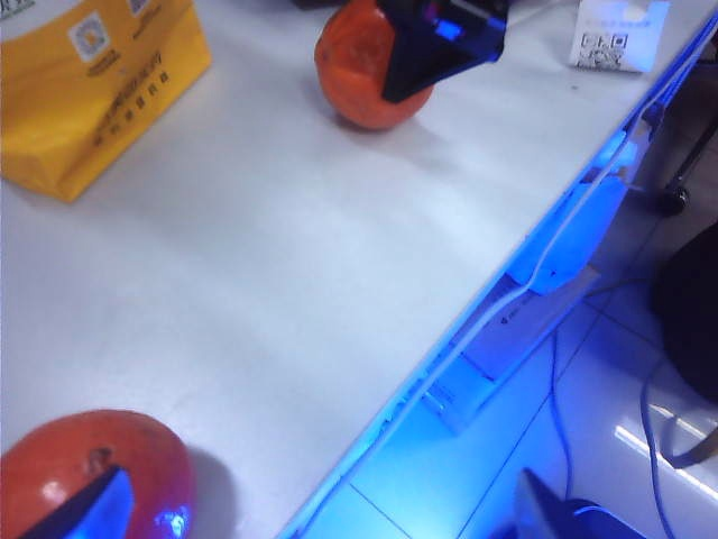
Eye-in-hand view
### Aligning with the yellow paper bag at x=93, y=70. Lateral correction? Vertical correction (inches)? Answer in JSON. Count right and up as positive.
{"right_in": -5.5, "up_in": 1.6}

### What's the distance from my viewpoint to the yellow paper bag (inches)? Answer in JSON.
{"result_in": 10.8}

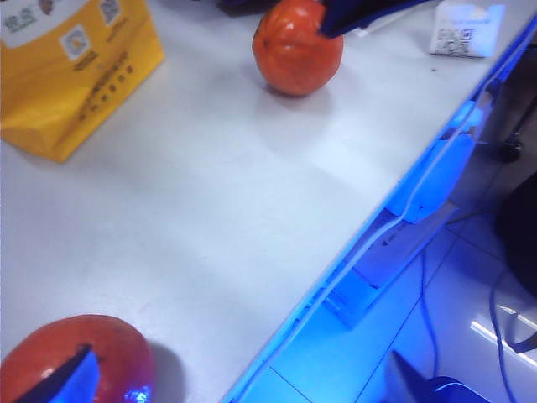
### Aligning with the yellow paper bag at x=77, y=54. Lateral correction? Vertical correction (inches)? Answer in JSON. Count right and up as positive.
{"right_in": -5.3, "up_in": 1.5}

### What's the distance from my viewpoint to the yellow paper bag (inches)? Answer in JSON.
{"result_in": 10.8}

